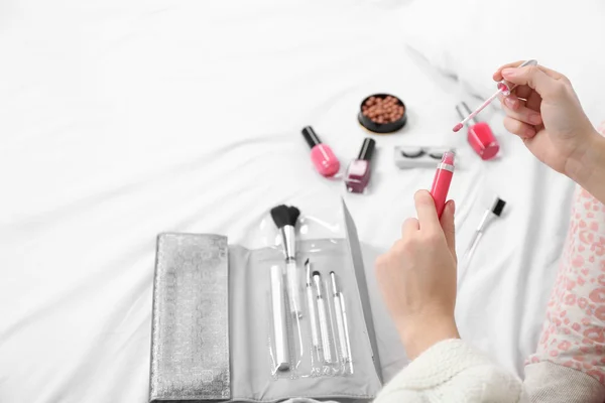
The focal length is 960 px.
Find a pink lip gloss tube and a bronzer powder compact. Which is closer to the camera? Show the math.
Pink lip gloss tube: at (443, 181), depth ~ 84.8 cm
Bronzer powder compact: at (382, 113), depth ~ 114.8 cm
Depths: 84.8 < 114.8
Closer to the camera: pink lip gloss tube
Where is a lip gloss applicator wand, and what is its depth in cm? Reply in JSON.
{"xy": [501, 90], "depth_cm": 93.2}
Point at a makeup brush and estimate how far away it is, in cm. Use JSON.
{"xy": [289, 250], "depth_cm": 100.8}
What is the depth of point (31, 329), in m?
0.957
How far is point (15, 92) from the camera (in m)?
1.190
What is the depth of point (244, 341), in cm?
95.2
